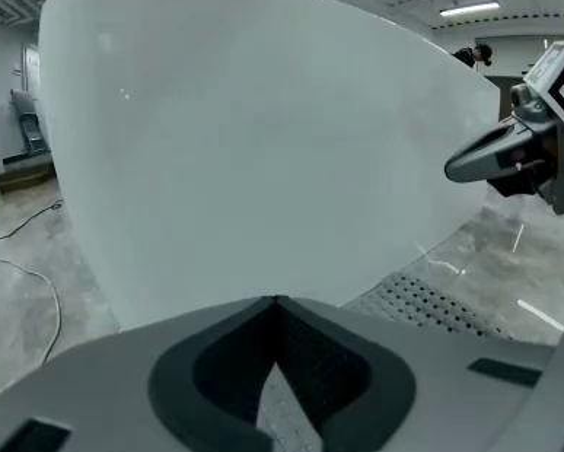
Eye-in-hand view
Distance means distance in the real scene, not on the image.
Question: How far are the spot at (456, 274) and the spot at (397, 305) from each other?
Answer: Around 9.2 in

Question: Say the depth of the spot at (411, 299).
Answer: Around 17.1 in

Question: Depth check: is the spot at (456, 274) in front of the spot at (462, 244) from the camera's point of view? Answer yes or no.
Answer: Yes

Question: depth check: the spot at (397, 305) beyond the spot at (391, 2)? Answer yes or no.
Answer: No

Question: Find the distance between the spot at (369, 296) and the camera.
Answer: Around 18.7 in

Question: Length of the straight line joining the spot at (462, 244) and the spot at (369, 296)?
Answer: Around 16.8 in

